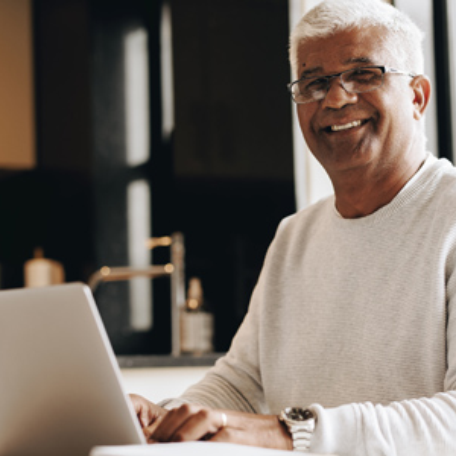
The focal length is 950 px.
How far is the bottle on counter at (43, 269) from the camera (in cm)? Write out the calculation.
Edge pixels: (23, 268), (63, 268)
True size ~ 16.0 cm
Size in pixels = 63 - 23 = 40 px
Depth = focal length * true size / size in pixels = 950 * 16.0 / 40 = 380.0 cm
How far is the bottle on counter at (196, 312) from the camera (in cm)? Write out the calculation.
Edge pixels: (198, 278), (196, 356)
True size ~ 24.0 cm
Size in pixels = sqrt((198 - 196)**2 + (356 - 278)**2) = 78 px
Depth = focal length * true size / size in pixels = 950 * 24.0 / 78 = 292.3 cm
